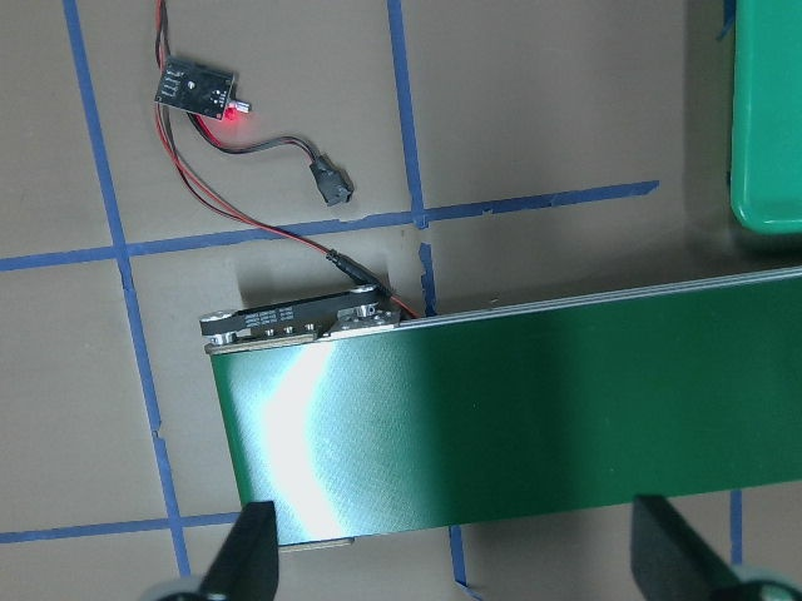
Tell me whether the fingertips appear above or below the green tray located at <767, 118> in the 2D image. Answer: Below
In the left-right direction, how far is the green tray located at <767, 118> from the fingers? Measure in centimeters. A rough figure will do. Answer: Right: 26cm
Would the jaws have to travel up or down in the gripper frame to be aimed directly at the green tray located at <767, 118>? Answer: Up
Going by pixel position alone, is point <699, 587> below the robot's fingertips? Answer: Yes
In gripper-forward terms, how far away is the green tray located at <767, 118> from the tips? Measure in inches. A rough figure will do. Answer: Around 12in
